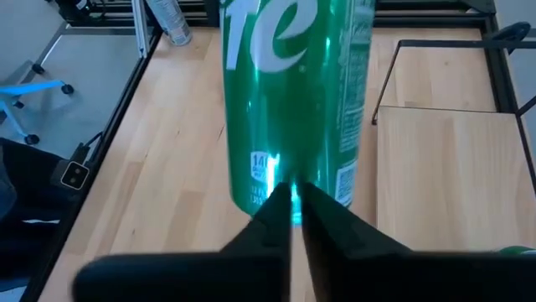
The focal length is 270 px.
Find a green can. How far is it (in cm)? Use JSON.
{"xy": [296, 41], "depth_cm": 10.1}
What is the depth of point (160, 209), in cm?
47.8
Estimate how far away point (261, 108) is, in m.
0.111
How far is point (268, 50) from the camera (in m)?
0.103
